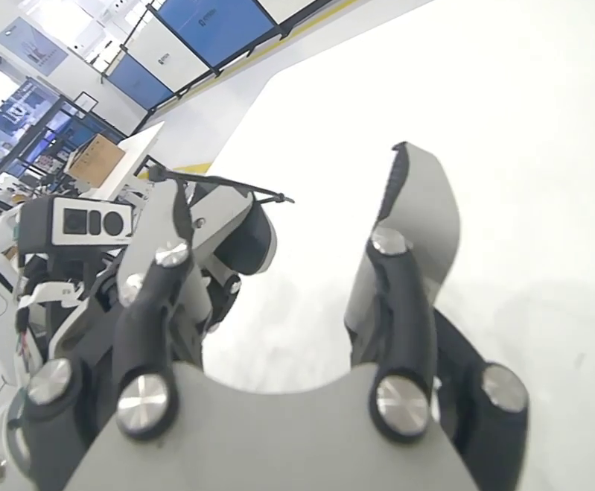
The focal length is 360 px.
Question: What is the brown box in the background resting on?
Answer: A white table

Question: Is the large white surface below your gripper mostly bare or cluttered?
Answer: The white surface is mostly bare.

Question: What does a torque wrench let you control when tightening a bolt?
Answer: It lets you control how much twisting force is applied to the bolt.

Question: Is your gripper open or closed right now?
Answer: My gripper is open, with a wide gap between its two fingers.

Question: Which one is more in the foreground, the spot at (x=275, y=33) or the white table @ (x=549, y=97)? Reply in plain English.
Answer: That would be the white table @ (x=549, y=97).

